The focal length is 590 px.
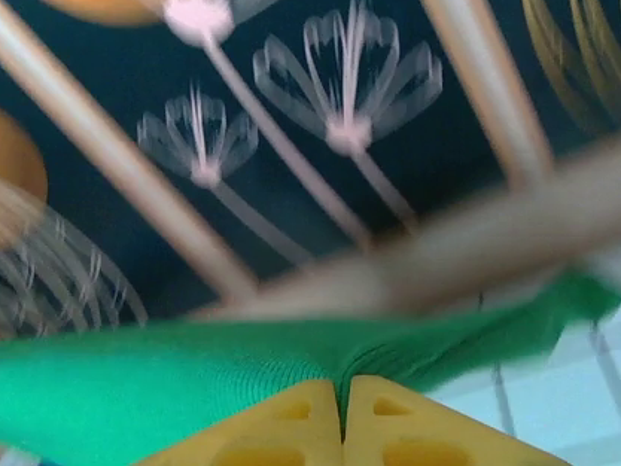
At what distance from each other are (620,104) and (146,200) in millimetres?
472

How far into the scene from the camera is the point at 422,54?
0.498m

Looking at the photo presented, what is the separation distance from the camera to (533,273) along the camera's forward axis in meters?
0.646

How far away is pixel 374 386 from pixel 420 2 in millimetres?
445

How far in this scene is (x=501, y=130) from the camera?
543 mm

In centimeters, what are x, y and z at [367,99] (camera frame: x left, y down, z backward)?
(-5.2, -12.3, -53.0)

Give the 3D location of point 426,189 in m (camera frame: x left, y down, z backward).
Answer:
(-0.118, -0.044, -0.591)

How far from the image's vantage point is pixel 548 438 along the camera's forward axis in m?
0.512

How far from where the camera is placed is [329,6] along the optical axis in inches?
18.75

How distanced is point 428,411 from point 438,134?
1.631 ft

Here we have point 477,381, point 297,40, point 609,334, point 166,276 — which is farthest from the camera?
point 166,276

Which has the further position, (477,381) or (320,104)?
(477,381)

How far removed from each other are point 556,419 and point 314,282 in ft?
0.944

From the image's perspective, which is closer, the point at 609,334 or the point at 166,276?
the point at 609,334

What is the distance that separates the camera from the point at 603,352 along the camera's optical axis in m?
0.535

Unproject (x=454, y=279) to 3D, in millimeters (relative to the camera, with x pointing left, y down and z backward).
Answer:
(-164, 52, -666)

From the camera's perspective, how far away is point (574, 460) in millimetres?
488

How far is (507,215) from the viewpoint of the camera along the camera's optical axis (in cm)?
60.5

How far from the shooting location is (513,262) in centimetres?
64.6

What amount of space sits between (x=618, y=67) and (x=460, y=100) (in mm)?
138

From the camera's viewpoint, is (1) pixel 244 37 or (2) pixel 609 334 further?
(2) pixel 609 334

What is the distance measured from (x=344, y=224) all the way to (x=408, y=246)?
0.076 meters

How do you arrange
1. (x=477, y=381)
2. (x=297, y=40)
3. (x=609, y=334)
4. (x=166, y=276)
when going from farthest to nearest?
(x=166, y=276), (x=477, y=381), (x=609, y=334), (x=297, y=40)
